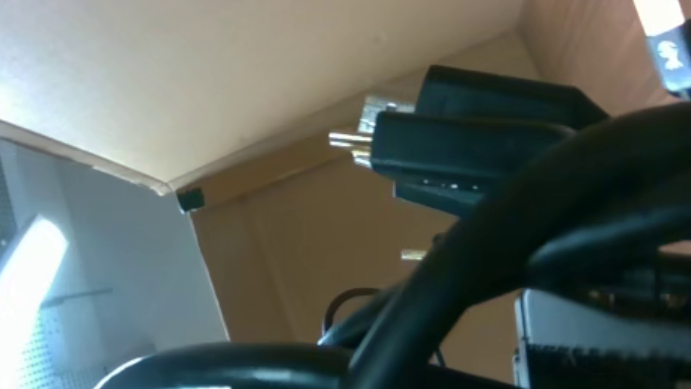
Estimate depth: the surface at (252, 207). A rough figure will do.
1.03 metres.

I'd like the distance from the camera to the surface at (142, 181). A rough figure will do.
1.01 metres.

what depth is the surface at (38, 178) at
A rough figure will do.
2.77 metres.

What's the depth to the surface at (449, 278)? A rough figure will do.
0.08 metres.

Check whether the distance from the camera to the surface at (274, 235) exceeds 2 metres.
No.

